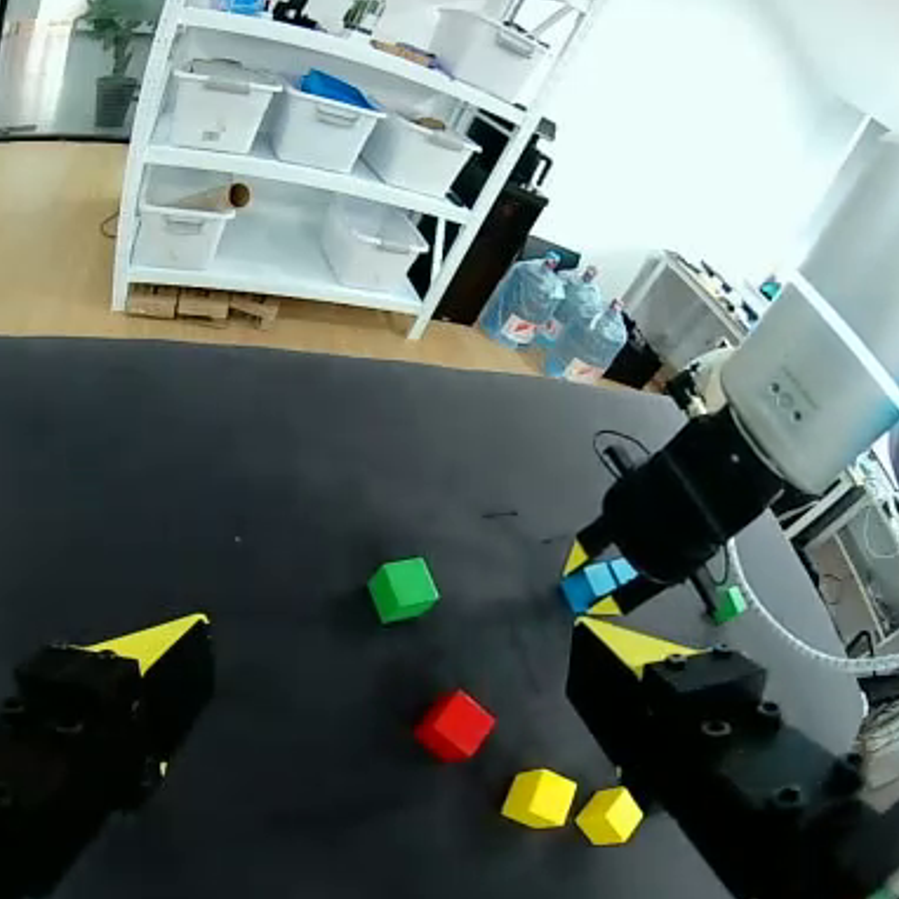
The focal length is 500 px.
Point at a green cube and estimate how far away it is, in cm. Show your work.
Pixel: (401, 587)
Endpoints: (372, 599), (432, 579)
Span in the image = sqrt((432 - 372)^2 + (599 - 579)^2) = 63 px
True span ≈ 4.0 cm
Depth = focal length * true span / span in the image = 500 * 4.0 / 63 = 31.7 cm
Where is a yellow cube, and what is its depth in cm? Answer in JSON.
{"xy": [542, 796], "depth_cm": 22.6}
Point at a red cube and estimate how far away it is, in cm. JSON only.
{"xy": [453, 728], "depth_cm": 24.2}
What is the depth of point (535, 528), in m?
0.419
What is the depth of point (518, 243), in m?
1.864
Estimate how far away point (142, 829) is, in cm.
16.4
